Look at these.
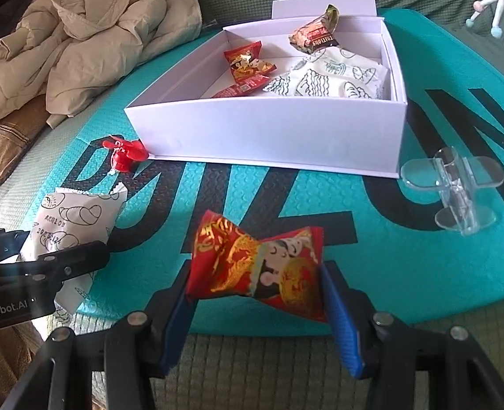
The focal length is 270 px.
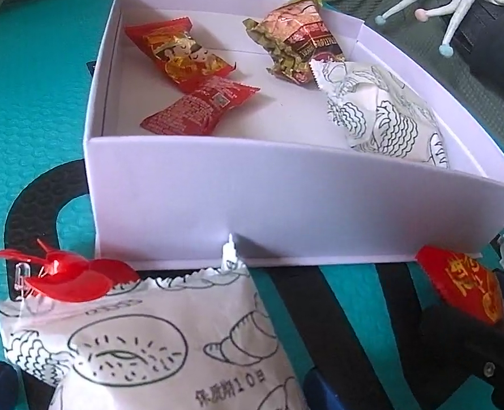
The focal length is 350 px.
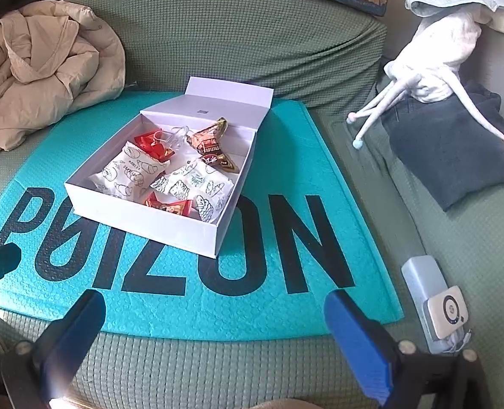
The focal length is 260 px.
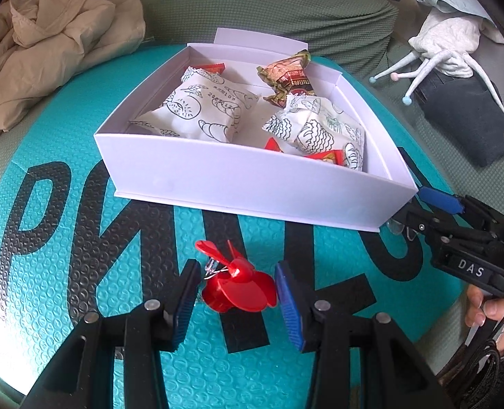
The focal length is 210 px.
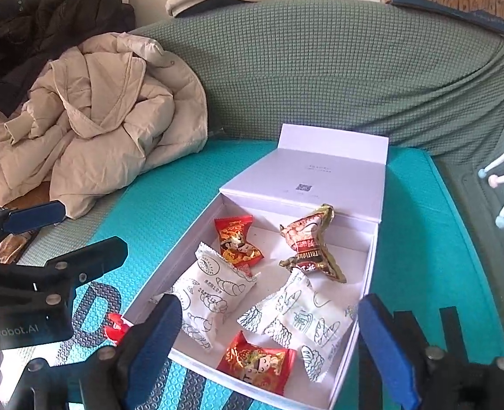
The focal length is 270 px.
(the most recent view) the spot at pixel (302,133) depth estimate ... 54 cm
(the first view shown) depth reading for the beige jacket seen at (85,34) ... 41 cm
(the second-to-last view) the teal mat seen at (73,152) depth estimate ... 15 cm
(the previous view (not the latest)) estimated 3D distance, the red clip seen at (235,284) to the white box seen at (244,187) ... 6 cm
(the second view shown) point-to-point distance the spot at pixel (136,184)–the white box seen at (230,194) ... 3 cm
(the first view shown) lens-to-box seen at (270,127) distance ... 18 cm
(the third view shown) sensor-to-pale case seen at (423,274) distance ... 32 cm
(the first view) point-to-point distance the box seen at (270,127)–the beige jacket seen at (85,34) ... 53 cm
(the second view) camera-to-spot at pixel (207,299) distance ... 9 cm
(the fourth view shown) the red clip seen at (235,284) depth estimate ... 9 cm
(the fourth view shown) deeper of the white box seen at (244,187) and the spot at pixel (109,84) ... The spot at pixel (109,84)
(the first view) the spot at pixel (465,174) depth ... 13 cm
